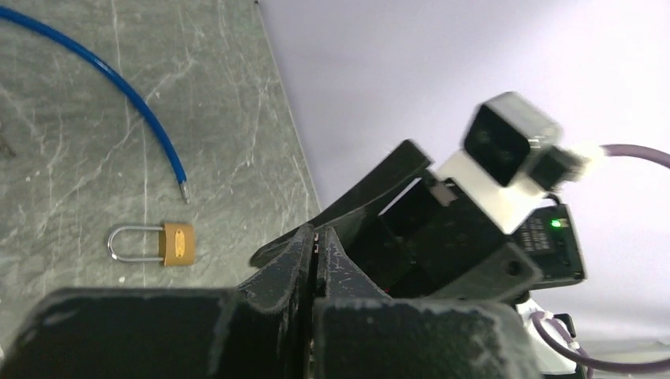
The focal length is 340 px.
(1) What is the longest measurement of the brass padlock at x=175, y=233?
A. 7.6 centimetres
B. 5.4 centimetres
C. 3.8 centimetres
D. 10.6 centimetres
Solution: D
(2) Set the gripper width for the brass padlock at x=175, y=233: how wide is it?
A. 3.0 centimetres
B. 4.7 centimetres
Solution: B
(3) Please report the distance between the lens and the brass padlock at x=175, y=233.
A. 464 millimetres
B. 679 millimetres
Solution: A
